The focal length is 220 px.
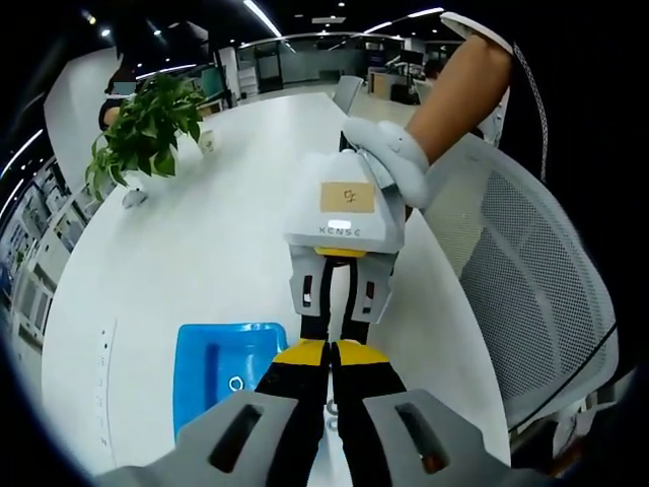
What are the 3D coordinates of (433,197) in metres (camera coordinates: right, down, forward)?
(0.194, -0.087, 0.356)

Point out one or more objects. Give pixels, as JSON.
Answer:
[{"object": "mesh chair", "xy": [537, 305]}]

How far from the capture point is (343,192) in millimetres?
99

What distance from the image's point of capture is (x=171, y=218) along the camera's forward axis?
389 mm

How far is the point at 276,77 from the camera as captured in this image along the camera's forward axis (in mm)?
4755

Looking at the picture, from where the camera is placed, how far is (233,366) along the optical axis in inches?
7.73

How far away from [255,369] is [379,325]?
14.9 centimetres

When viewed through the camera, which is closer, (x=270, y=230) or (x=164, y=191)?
(x=270, y=230)

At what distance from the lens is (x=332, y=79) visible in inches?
194.83

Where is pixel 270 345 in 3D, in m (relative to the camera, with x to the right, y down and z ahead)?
(-0.063, 0.109, 0.206)

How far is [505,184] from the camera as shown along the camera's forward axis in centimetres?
22.8

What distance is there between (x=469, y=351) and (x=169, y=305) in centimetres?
41.2

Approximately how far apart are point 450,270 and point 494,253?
0.089m

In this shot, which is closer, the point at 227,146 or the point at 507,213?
the point at 507,213

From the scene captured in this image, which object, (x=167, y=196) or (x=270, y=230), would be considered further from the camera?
(x=167, y=196)

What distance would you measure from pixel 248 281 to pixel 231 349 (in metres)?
0.098

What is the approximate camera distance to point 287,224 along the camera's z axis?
0.335ft

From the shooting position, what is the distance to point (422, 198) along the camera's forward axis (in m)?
0.099
